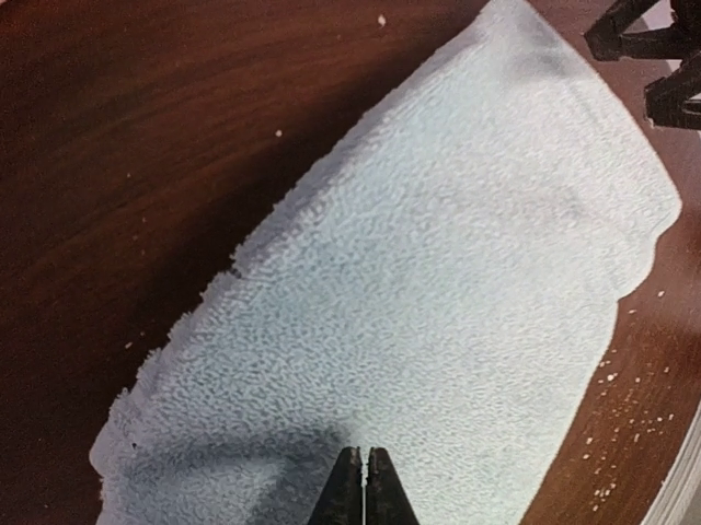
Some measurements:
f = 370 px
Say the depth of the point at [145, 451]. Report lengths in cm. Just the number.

7.4

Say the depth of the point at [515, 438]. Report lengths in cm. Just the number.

13.0

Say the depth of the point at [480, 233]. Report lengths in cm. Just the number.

12.4

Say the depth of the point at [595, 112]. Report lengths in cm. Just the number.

16.0

